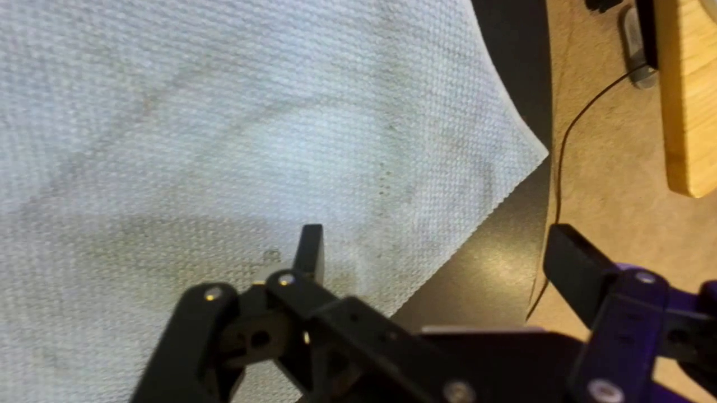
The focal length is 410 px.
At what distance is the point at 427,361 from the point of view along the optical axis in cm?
7.5

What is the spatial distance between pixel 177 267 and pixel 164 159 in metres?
0.062

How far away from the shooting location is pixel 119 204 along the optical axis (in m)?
0.211

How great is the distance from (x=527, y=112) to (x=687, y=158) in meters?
0.160

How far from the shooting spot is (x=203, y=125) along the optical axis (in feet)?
0.707

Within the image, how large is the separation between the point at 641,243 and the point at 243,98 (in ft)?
5.907

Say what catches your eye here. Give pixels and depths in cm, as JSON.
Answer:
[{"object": "towel", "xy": [251, 139], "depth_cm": 22.6}]

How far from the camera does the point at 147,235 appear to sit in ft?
0.719

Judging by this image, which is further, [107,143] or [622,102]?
[622,102]

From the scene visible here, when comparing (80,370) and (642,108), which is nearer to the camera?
(80,370)

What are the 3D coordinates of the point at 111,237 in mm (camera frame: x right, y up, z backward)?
(-129, -18, -213)

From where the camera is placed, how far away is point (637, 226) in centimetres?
155.8

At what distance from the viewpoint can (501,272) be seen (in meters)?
0.333

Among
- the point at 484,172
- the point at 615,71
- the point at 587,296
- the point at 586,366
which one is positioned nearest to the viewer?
the point at 586,366

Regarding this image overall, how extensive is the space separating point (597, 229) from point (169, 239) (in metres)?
1.599

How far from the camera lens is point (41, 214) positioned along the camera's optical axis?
0.656ft

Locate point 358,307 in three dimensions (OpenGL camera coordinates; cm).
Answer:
(-0.1, -2.4, -9.6)

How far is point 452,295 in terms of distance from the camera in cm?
31.9
